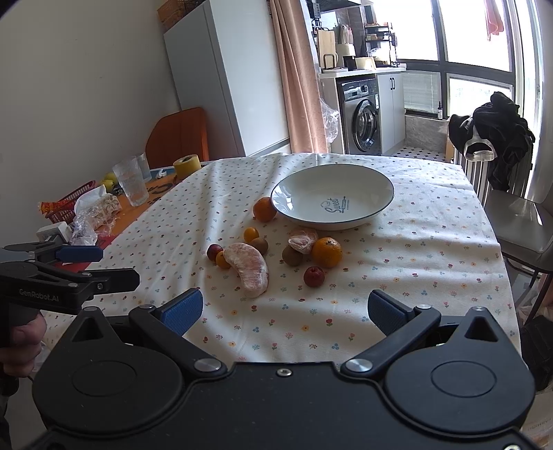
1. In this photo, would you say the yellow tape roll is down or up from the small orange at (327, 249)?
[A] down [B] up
[B]
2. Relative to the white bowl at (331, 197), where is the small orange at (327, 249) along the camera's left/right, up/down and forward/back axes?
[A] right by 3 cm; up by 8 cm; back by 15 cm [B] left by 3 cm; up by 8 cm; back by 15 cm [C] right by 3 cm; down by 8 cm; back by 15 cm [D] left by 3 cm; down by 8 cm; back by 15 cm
[D]
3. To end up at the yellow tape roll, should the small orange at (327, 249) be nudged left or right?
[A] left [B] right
[A]
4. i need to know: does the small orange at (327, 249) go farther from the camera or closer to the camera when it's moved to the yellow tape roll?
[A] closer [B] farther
[B]
